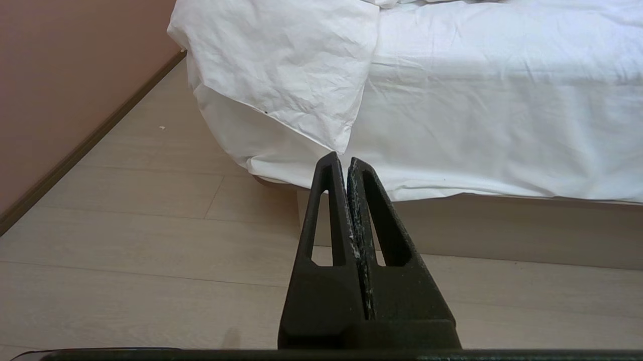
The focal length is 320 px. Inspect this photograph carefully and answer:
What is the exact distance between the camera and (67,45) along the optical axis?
1.110 metres

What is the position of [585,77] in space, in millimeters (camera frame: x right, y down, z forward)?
(383, -153, 473)

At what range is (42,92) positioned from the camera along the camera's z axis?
3.398 ft

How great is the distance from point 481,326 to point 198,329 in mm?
651

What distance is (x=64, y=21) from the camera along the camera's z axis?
1.091 meters

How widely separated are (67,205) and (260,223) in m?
0.628

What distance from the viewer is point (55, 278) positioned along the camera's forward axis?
0.842 meters

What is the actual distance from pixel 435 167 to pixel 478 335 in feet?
1.390

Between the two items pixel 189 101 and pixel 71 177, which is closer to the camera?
pixel 71 177

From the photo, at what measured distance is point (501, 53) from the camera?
483 millimetres

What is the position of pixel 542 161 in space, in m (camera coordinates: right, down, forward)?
(0.374, -0.035, 0.552)

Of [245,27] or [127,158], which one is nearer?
[245,27]

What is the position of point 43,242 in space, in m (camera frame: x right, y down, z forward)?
(-0.795, 0.172, 0.923)

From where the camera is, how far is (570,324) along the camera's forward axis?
0.744 m

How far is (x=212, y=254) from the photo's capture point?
2.884 ft

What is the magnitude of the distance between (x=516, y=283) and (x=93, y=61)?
62.07 inches

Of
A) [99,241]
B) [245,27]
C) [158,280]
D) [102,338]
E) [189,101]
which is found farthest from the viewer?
[189,101]

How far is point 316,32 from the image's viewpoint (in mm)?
451

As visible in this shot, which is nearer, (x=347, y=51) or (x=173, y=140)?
(x=347, y=51)

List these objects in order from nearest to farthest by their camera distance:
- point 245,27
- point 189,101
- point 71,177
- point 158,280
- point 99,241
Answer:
point 245,27 → point 158,280 → point 99,241 → point 71,177 → point 189,101

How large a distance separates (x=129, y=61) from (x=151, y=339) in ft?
3.939

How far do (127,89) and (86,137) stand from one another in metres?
0.313

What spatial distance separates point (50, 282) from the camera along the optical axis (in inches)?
32.90
